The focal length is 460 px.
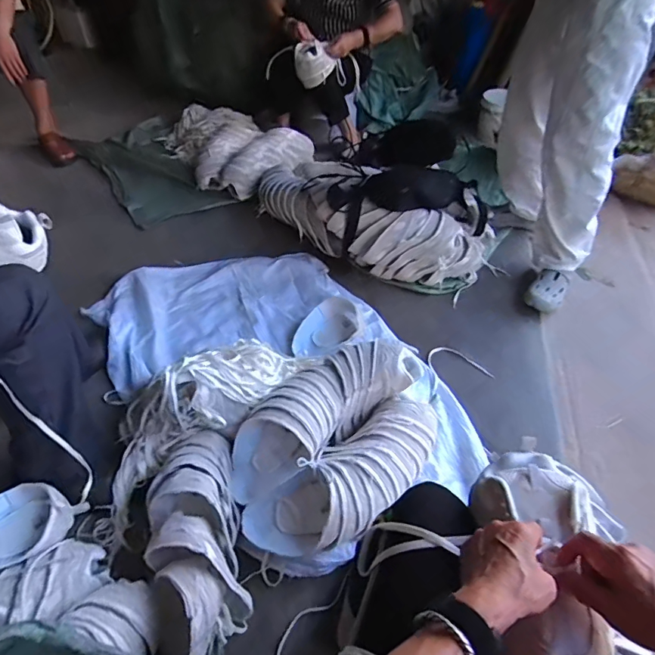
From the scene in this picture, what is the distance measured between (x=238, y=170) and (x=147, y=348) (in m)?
0.816

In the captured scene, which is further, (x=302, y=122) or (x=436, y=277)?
(x=302, y=122)

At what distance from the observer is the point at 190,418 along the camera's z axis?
1007 mm

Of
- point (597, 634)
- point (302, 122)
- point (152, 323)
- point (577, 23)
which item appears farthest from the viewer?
point (302, 122)

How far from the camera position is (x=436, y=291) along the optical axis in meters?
1.429

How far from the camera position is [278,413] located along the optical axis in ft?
3.103

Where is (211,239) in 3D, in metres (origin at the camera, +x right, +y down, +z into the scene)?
(-0.414, -0.314, 1.634)

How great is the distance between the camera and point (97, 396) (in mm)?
1203

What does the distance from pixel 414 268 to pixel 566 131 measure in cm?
52.7

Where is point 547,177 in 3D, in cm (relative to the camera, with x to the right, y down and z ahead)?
(60.0, -40.8, 124.7)

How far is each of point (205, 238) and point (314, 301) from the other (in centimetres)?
49.4

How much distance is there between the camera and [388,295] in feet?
4.969

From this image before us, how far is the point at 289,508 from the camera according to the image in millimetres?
949

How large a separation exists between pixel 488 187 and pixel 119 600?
1587 mm

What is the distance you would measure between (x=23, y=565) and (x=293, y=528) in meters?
0.487

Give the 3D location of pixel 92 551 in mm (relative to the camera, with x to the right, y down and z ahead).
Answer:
(-444, 423, 867)

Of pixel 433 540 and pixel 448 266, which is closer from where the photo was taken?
pixel 433 540

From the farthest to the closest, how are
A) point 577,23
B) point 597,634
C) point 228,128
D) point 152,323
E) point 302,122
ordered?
point 302,122 → point 228,128 → point 152,323 → point 577,23 → point 597,634

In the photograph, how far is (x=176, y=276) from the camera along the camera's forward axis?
1.481 meters

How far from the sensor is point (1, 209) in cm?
82.2

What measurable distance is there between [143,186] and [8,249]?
117.6cm

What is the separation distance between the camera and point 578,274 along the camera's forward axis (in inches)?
54.08

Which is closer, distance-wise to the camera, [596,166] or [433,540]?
[433,540]
